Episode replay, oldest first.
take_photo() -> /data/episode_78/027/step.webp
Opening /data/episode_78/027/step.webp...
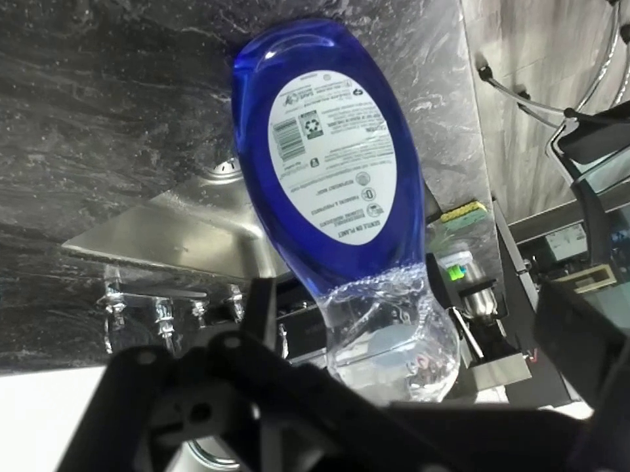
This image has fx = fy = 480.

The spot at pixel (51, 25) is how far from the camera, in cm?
26.2 centimeters.
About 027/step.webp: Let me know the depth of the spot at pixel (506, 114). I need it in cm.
277.9 centimeters.
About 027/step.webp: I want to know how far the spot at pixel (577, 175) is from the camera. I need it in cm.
207.9 centimeters.
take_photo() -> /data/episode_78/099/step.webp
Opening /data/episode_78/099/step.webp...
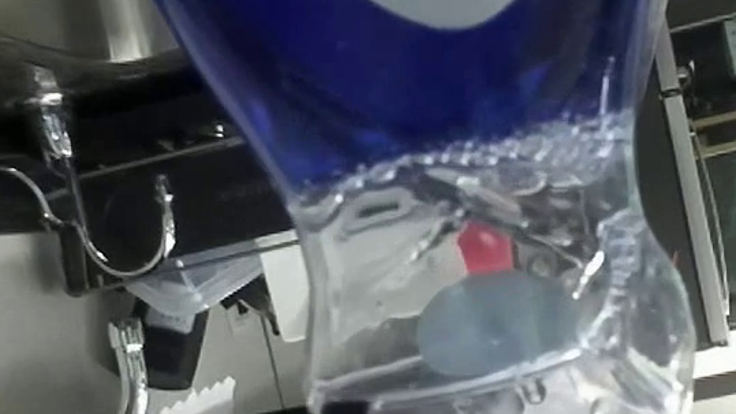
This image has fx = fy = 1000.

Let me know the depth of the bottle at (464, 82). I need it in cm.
17.2 centimeters.
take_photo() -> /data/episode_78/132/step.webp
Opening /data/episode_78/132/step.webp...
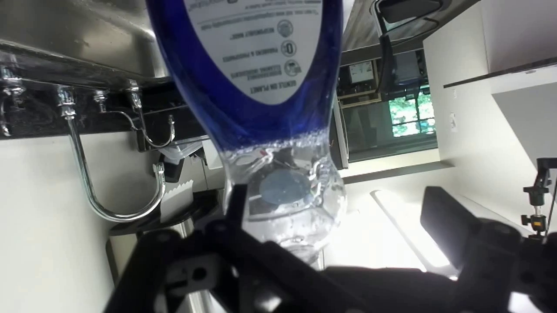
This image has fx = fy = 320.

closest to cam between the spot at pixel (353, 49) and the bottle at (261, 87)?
The bottle at (261, 87).
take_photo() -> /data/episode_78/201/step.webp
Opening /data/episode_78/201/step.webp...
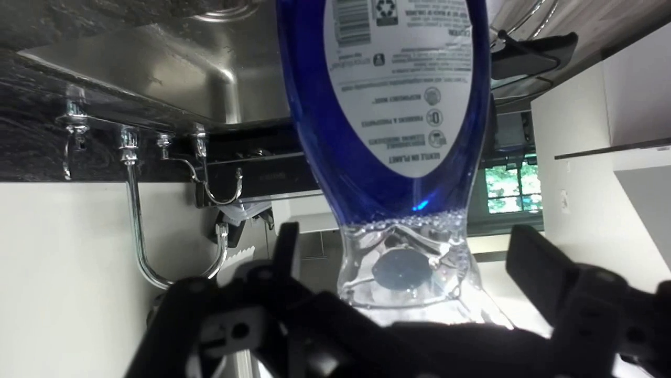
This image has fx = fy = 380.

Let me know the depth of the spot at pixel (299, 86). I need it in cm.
18.7 centimeters.
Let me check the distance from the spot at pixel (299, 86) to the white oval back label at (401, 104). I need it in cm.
5.0 centimeters.
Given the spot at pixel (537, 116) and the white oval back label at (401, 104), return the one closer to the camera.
The white oval back label at (401, 104).
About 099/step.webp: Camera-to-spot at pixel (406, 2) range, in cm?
17.0 centimeters.
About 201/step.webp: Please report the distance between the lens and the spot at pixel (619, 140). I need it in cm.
362.7 centimeters.
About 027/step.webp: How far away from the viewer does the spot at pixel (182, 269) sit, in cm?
76.2 centimeters.
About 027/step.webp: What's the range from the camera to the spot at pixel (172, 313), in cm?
80.1 centimeters.
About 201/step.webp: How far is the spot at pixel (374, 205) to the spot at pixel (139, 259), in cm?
55.8 centimeters.
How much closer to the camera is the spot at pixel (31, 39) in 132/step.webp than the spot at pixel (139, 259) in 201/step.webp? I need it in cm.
15.0 centimeters.
